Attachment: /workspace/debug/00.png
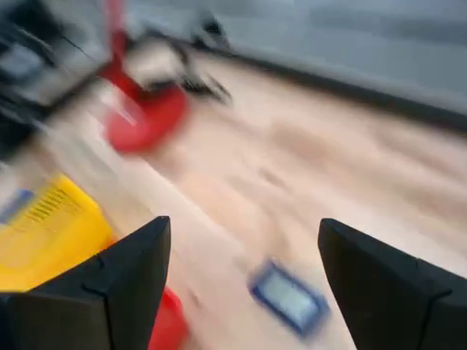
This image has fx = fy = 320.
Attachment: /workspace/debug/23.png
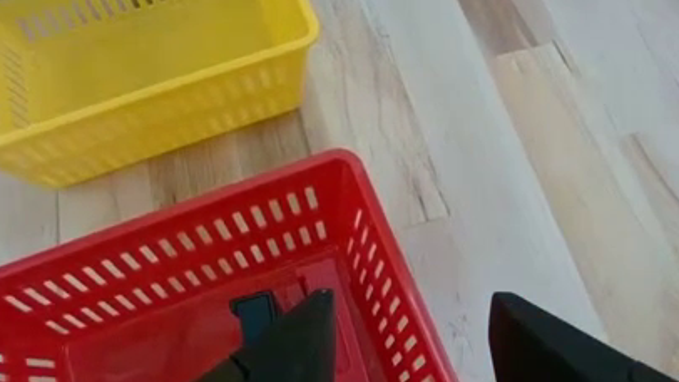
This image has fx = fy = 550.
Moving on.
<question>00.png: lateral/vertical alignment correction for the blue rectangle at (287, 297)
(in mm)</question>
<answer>51 mm right / 137 mm down.</answer>
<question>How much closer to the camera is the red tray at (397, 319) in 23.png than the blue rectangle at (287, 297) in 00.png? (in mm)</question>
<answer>84 mm.</answer>
